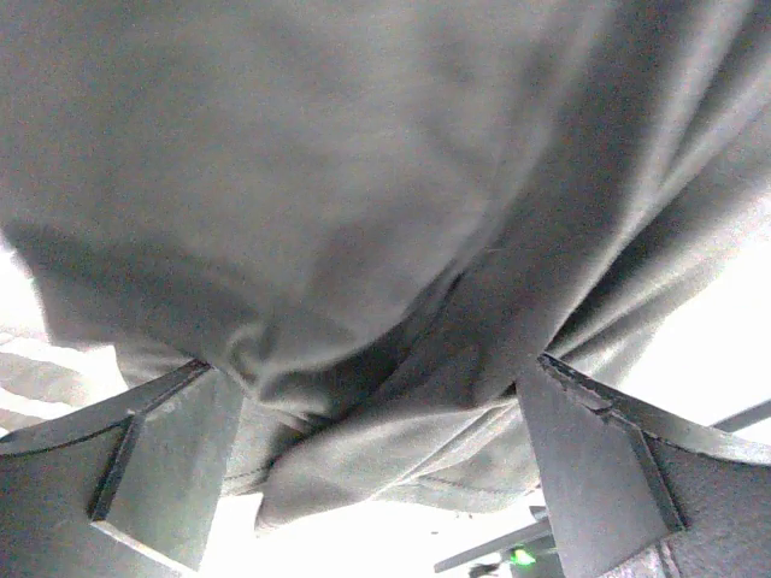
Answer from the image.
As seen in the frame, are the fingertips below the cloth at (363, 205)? yes
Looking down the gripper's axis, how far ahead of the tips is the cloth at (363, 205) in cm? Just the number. 1.6
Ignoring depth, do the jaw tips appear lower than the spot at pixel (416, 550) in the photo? no
